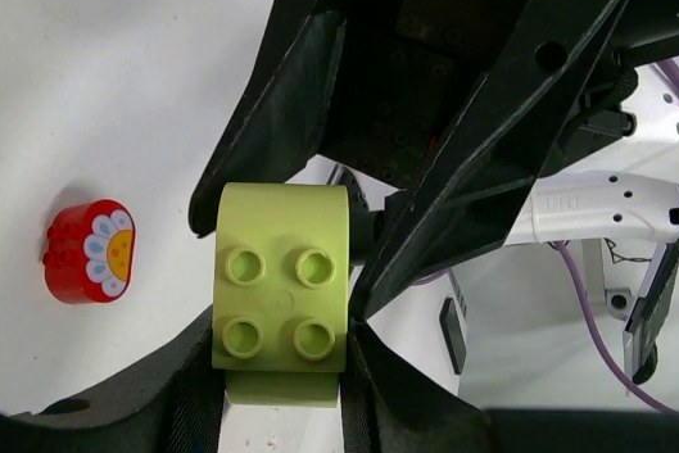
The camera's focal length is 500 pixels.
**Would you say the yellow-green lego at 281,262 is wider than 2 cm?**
yep

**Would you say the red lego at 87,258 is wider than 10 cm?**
nope

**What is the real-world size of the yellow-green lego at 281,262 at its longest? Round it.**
close to 5 cm

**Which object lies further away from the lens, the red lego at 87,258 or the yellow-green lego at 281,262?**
The red lego is the farther one.

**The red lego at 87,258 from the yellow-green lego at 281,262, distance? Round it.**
roughly 21 cm

